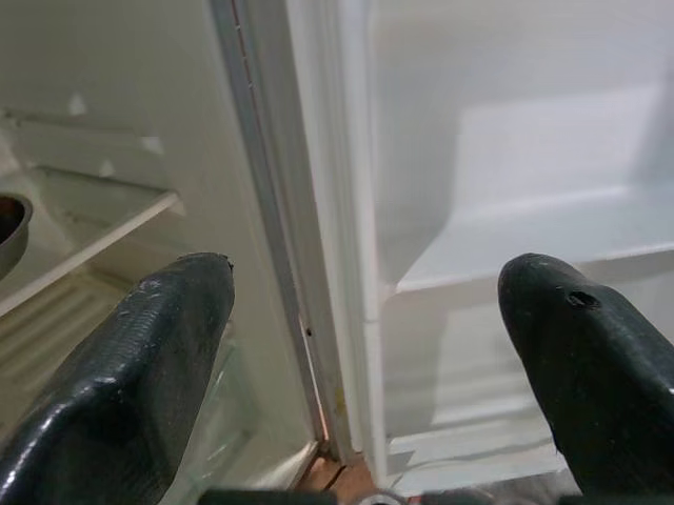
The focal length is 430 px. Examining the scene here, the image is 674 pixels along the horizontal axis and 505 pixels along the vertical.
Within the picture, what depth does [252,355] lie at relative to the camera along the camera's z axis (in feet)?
1.769

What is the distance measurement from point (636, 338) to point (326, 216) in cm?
27.3

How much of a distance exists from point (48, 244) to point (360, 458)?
52.3 cm

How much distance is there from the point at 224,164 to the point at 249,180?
0.024 meters

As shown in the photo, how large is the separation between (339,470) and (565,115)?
57.0 cm

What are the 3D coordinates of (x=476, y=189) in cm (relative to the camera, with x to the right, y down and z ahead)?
(11.4, -5.1, 35.9)

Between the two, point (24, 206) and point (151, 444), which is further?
point (24, 206)

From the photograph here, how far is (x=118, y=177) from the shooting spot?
0.429 m

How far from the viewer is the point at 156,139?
1.220 ft

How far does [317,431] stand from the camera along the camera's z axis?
2.020 ft

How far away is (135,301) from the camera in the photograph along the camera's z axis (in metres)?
0.069

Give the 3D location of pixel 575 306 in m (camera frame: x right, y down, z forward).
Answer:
(0.040, 0.009, 0.072)

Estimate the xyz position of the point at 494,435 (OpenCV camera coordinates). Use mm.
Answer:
(184, 220, 510)

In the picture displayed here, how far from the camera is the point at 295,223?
1.215 ft

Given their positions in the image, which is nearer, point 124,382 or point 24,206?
point 124,382

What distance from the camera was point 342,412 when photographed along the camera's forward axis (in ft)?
1.768

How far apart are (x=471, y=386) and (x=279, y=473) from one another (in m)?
0.290

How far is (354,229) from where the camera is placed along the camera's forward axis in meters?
0.268

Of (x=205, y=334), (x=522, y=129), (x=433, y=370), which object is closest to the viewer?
(x=205, y=334)

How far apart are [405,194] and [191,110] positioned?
18.1 centimetres

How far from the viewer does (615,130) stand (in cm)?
34.2

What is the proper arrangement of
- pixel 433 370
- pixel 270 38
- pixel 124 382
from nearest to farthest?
1. pixel 124 382
2. pixel 270 38
3. pixel 433 370
